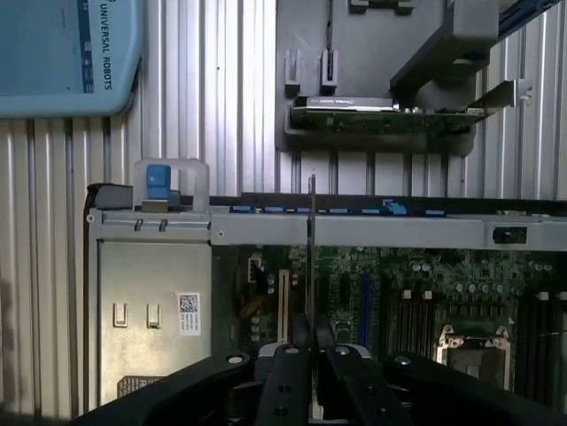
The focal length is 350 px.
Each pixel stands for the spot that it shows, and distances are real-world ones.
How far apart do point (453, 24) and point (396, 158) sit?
16.1 centimetres

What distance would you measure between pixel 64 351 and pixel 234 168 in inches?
10.67

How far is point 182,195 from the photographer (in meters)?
0.363

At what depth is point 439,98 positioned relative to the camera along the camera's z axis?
359 mm

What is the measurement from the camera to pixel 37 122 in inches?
14.38

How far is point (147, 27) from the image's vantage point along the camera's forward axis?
0.362m

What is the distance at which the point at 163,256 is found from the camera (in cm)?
20.3

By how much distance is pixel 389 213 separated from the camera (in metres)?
0.226

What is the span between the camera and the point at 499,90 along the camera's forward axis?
25.9 cm

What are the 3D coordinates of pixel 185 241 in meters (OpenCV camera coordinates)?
(-0.056, 0.014, 0.201)

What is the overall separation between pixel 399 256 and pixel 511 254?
11.6 cm

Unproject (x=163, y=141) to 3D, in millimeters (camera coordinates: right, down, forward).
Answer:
(-125, -79, 365)

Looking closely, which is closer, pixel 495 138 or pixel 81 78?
pixel 81 78

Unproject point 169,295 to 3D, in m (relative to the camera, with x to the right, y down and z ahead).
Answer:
(-0.067, 0.046, 0.204)

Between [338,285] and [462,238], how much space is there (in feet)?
0.560

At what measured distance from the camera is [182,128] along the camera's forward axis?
0.365m

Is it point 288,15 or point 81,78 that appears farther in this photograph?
point 288,15

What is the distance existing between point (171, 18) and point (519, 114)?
15.10 inches

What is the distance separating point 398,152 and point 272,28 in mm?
185

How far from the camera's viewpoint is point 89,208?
200 millimetres

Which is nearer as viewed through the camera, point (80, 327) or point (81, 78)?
point (81, 78)
